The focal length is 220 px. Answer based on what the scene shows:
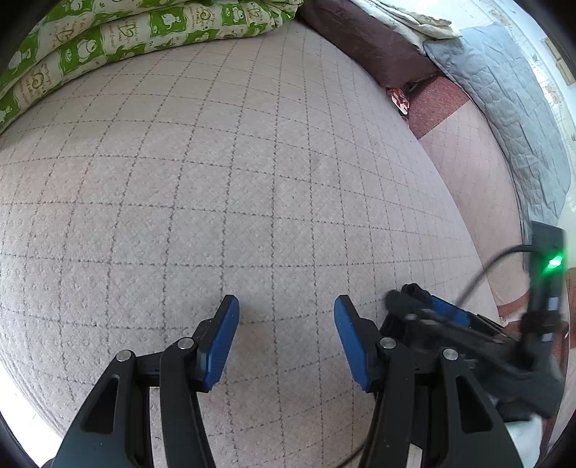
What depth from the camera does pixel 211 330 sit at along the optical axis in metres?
0.086

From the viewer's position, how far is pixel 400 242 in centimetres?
21.3

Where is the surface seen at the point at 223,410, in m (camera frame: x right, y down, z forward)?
(-0.039, 0.105, 0.103)

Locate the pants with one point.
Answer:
(394, 323)

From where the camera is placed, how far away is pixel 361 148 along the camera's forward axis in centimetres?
22.9

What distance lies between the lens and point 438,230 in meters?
0.282

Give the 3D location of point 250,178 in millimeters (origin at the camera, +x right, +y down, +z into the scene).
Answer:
(-26, -44, 151)

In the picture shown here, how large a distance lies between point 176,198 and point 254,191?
0.176 feet

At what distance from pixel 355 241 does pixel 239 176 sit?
10.6 centimetres

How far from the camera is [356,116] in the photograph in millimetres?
255

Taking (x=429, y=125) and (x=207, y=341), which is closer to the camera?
(x=207, y=341)

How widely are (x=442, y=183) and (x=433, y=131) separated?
6.32 inches

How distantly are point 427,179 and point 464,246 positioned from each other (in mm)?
169

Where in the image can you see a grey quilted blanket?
[511, 119]

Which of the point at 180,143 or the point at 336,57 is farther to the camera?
the point at 336,57

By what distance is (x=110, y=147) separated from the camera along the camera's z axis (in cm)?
10.5

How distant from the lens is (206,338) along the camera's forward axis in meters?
0.080

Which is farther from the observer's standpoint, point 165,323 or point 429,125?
point 429,125

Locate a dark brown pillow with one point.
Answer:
(364, 40)

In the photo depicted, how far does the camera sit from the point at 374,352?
0.237ft
